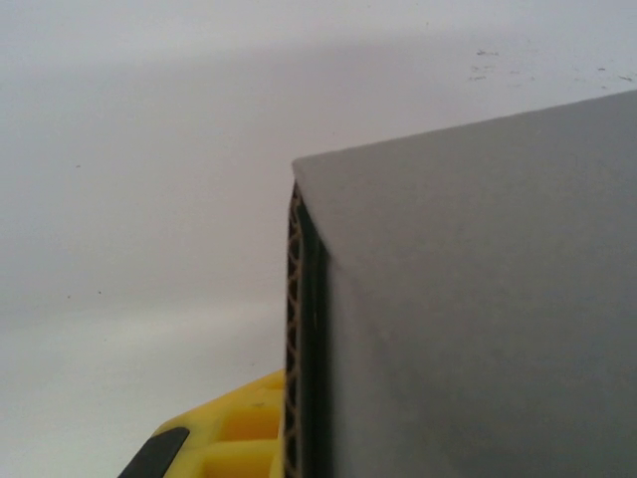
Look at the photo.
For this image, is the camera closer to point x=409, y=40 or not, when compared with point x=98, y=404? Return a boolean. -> false
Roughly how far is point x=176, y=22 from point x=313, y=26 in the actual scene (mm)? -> 105
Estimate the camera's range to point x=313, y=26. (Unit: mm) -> 312
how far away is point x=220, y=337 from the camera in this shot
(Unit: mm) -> 224
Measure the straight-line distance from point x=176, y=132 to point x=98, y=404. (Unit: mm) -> 169
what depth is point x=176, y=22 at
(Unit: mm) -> 288
